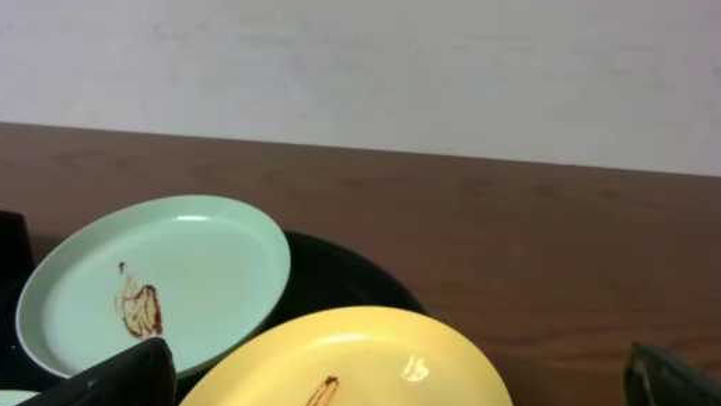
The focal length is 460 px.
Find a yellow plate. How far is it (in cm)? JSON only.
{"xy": [396, 399], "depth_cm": 25.7}
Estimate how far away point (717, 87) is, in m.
0.519
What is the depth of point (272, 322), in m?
0.327
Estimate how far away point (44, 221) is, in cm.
44.8
